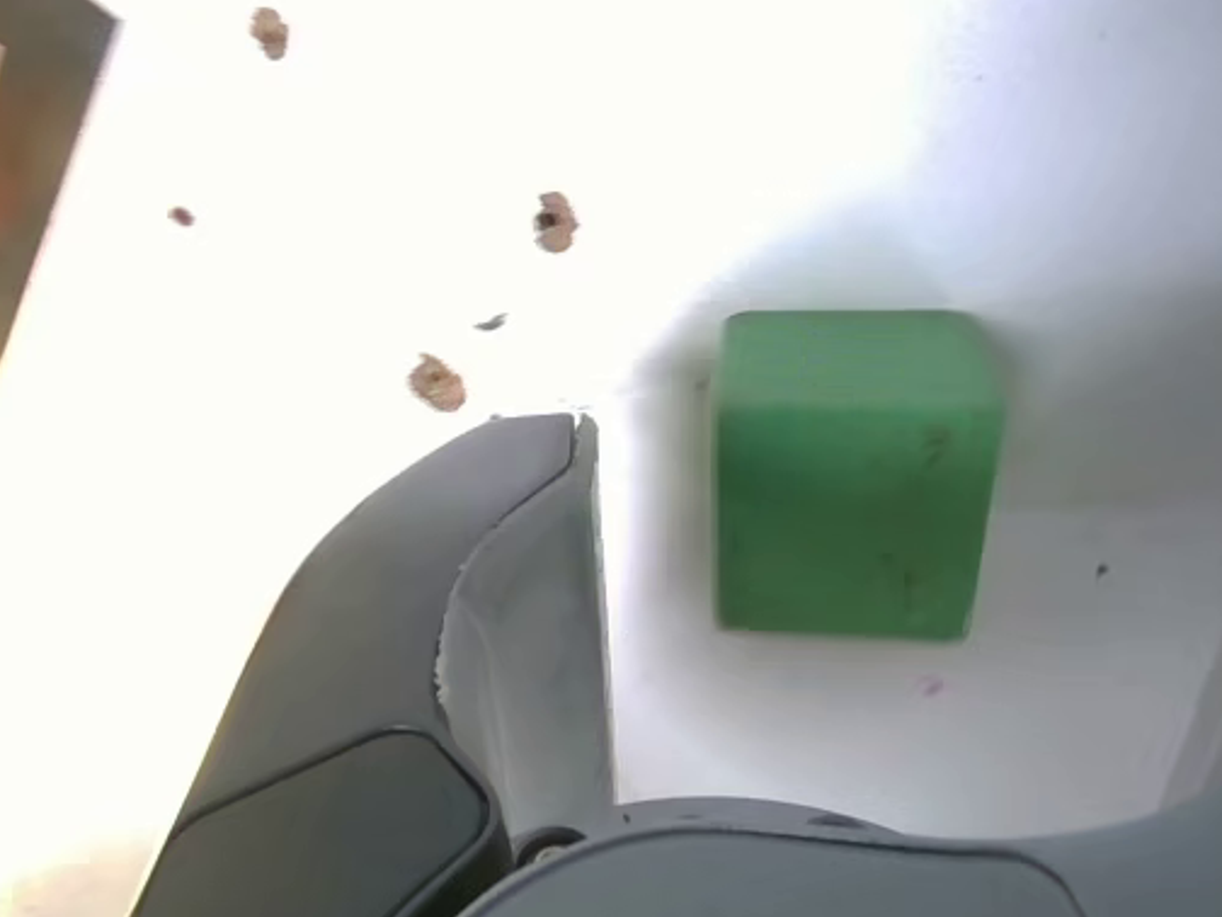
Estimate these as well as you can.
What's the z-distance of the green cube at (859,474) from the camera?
13.3 centimetres
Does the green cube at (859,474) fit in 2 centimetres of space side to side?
no
